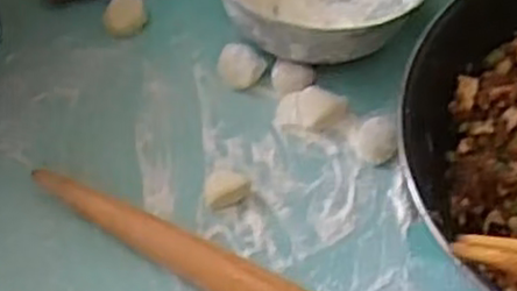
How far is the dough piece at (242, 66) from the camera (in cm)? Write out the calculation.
Endpoints: (220, 52), (259, 80)
Actual size ≈ 3.2 cm
Apparent size = √((259 − 220)² + (80 − 52)²) = 48 px
Focal length ≈ 830 px
Depth = focal length × actual size ÷ apparent size = 830 × 3.2 ÷ 48 = 55.3 cm
